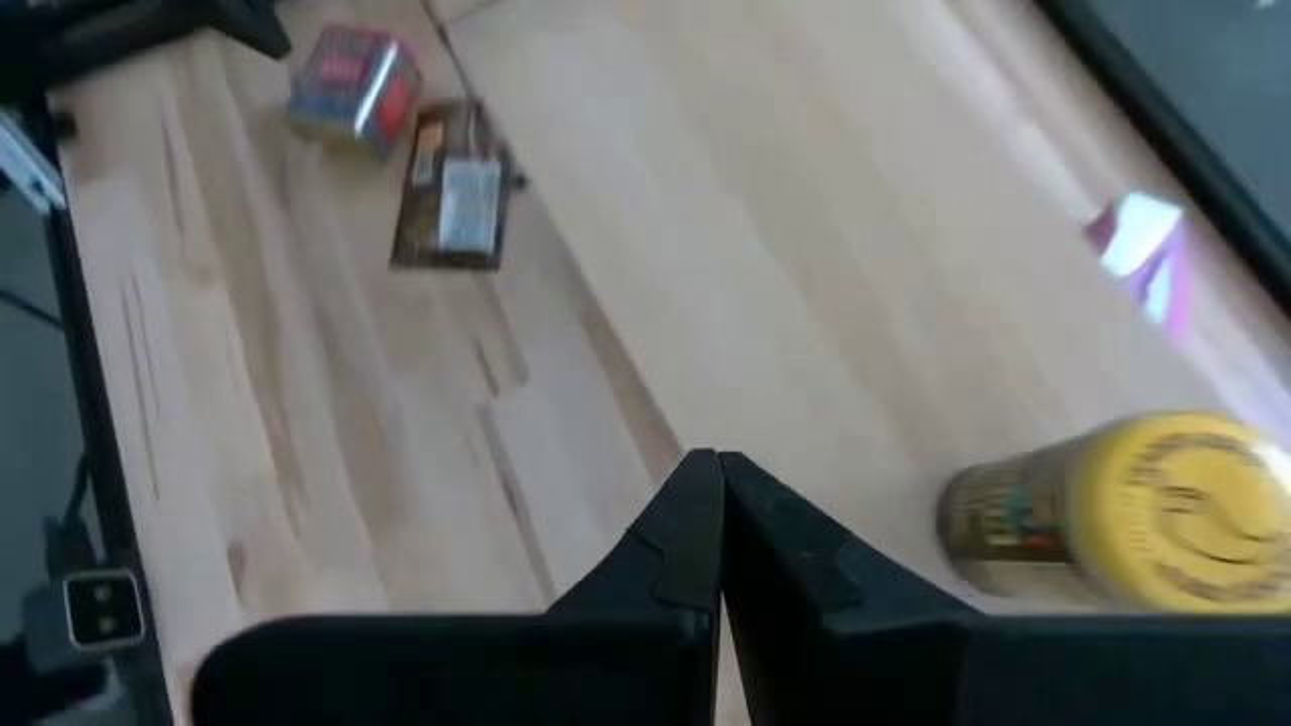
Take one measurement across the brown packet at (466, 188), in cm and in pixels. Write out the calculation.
True size ~ 7.7 cm
Endpoints: (407, 180), (508, 195)
Apparent size = sqrt((508 - 407)**2 + (195 - 180)**2) = 102 px
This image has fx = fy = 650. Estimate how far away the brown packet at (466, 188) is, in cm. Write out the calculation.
Distance = focal length * true size / apparent size = 650 * 7.7 / 102 = 49.1 cm
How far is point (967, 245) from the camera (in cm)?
28.0
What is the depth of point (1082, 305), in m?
0.27
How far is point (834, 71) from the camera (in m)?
0.31
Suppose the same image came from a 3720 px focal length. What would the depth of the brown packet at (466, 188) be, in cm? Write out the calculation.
Distance = focal length * true size / apparent size = 3720 * 7.7 / 102 = 280.8 cm
